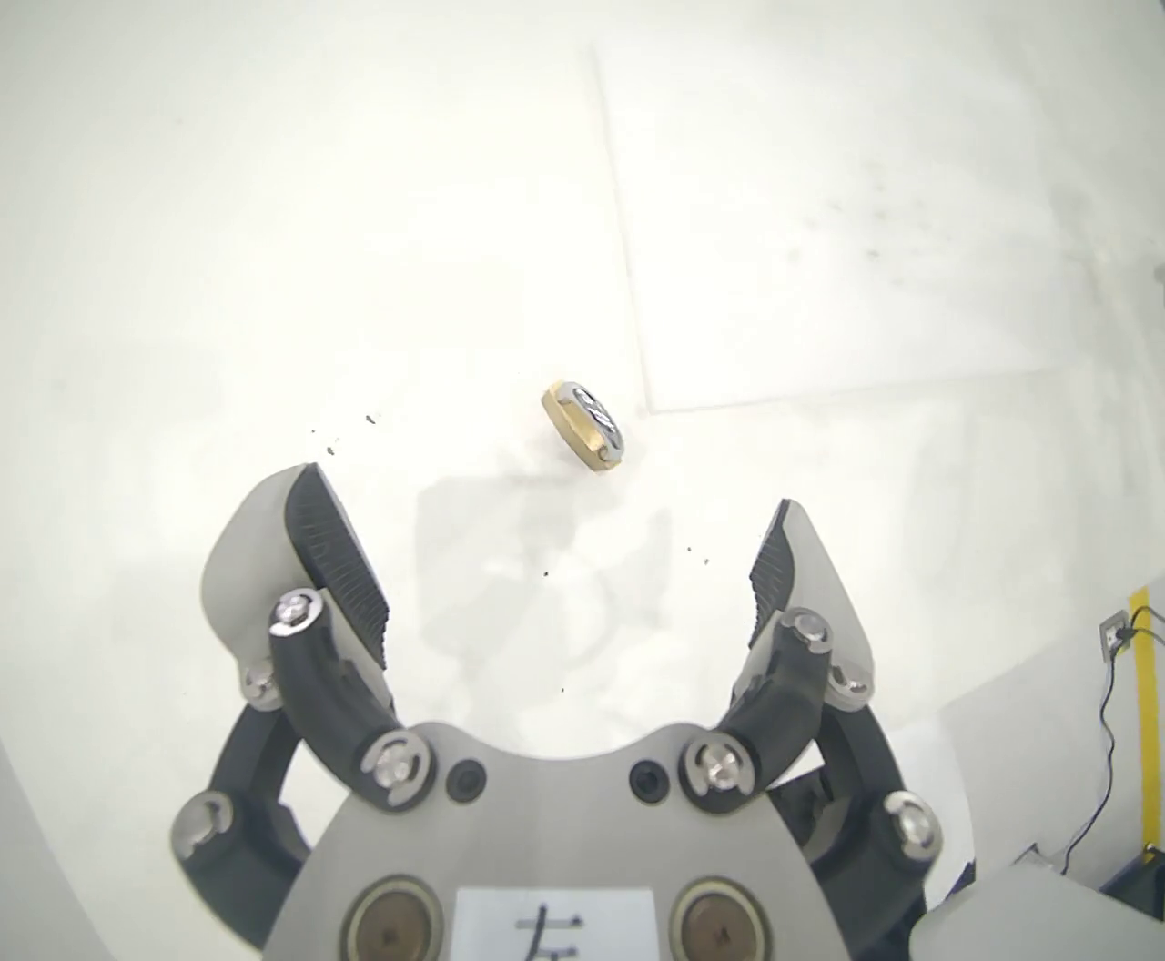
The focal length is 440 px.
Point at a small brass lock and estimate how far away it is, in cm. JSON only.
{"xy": [584, 429], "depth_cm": 19.1}
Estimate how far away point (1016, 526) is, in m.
0.272
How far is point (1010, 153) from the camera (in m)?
0.260
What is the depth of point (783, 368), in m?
0.242
